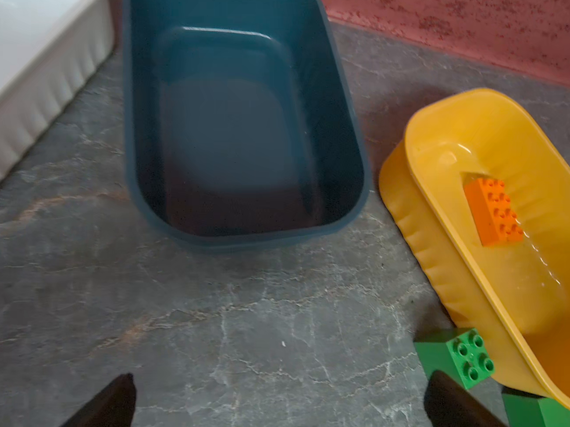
Question: Reply with right or left: which side of the yellow tub at (557, 296) is the small green plastic brick at (451, 351) on in the image?
Answer: left

Question: The gripper stays where it is. In which sideways direction in the picture should the orange brick at (498, 229) be moved to line up with it?
Answer: left

Question: Does the gripper undershoot the small green plastic brick at (451, 351) with its fingertips when it advances 0.2 m in its pointing direction?
Answer: no

Question: Compared to the yellow tub at (557, 296), which way vertically is the orange brick at (498, 229) in the image, down or up?
Answer: up

Question: Judging by the image, which way, down or up, should the orange brick at (498, 229) go to reach the small green plastic brick at (451, 351)?
Answer: down

